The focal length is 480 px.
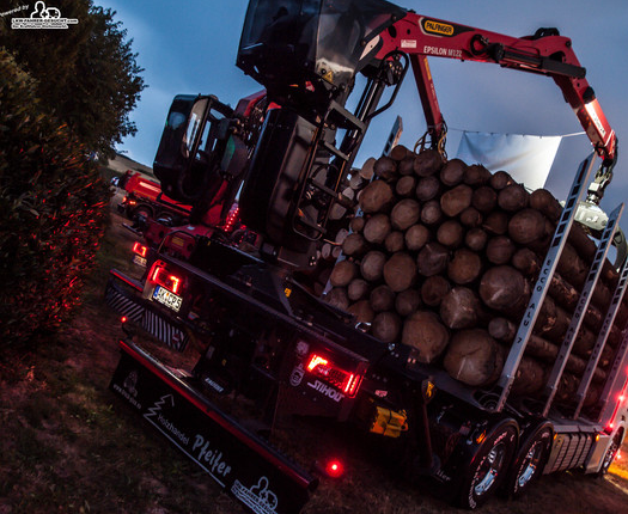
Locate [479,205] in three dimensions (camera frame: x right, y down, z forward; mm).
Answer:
(1655, -519, 4873)

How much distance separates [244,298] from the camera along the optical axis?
3.37 meters

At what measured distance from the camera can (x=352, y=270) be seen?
5.61m

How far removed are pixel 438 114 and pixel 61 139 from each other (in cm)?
497

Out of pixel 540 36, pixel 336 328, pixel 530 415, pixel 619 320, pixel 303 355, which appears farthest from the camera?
pixel 619 320

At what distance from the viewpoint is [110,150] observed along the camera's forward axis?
61.8ft

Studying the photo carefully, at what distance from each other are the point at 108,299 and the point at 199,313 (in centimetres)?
106

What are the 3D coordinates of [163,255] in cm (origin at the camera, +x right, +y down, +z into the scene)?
(-124, -1, 399)

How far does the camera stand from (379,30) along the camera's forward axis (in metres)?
3.43

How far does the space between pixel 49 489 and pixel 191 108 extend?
111 inches

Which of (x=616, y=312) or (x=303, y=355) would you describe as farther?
(x=616, y=312)

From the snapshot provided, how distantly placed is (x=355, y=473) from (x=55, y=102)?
1150 cm

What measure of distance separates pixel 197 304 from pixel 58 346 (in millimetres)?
1373

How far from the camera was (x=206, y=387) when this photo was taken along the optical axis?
3899mm

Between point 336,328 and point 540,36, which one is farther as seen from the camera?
point 540,36

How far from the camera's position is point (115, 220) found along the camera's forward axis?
17.5 meters

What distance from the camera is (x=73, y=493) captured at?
8.13ft

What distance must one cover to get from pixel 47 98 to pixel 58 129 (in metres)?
8.97

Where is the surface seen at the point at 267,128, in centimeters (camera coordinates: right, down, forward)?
(-30, -83, 319)

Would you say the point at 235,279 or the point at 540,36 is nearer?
the point at 235,279

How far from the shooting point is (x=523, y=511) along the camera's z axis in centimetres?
496

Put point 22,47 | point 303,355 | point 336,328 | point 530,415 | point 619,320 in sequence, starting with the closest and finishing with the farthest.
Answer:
point 303,355, point 336,328, point 530,415, point 619,320, point 22,47

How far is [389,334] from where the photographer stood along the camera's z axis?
504 cm
